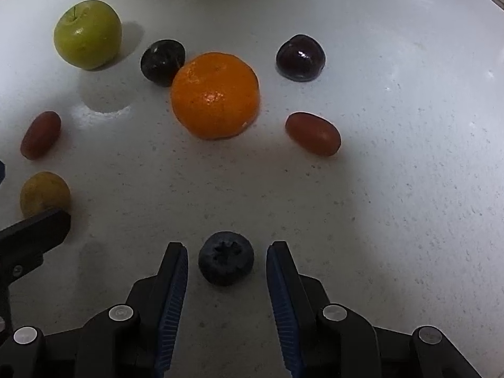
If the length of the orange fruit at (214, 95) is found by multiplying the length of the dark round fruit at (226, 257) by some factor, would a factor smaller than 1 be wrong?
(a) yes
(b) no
a
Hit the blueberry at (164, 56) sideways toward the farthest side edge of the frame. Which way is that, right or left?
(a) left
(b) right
b
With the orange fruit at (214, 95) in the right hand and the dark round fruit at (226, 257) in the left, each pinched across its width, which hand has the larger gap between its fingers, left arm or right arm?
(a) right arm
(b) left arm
a
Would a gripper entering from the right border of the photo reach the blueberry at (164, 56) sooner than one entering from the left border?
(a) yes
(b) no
b
